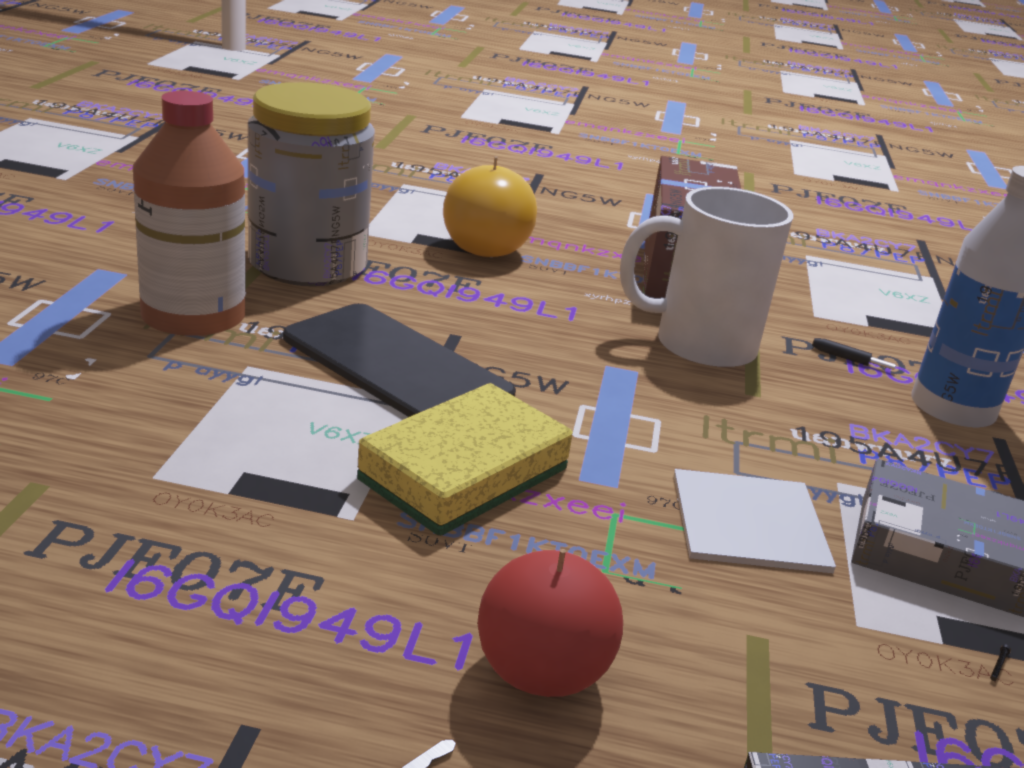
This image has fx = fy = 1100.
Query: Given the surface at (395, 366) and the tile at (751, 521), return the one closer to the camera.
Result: the tile at (751, 521)
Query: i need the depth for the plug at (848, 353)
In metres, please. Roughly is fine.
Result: 0.78 m
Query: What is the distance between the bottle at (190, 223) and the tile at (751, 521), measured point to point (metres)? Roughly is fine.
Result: 0.38 m
